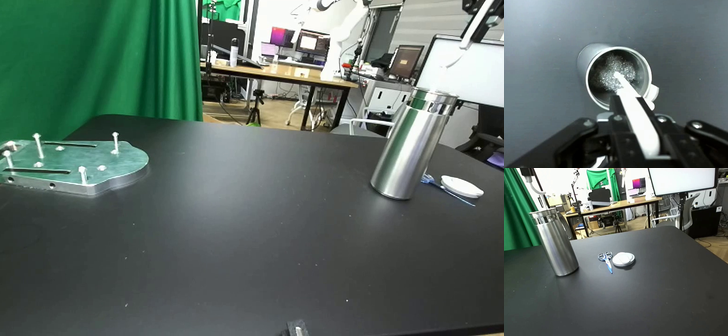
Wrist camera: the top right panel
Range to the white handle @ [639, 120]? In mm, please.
Approximately 132 millimeters
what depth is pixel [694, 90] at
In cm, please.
Approximately 55.4 centimeters
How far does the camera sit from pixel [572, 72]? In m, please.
Approximately 0.484 meters
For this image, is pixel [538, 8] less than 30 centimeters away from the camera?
Nope
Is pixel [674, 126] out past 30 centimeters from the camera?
Nope
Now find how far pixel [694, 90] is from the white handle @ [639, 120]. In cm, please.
Approximately 45.7 centimeters
